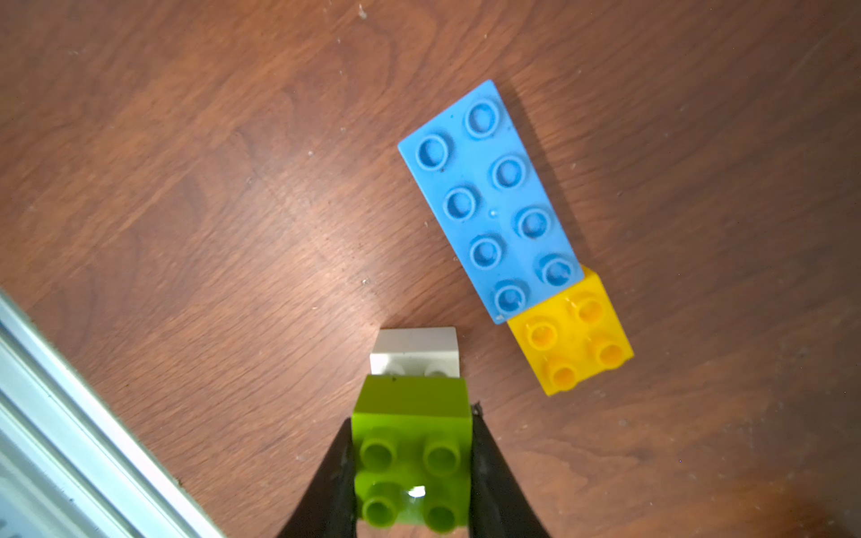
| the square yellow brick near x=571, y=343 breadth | 1.2 in |
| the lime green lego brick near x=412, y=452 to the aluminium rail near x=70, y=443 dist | 7.4 in |
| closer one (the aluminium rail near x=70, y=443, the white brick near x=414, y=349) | the white brick |
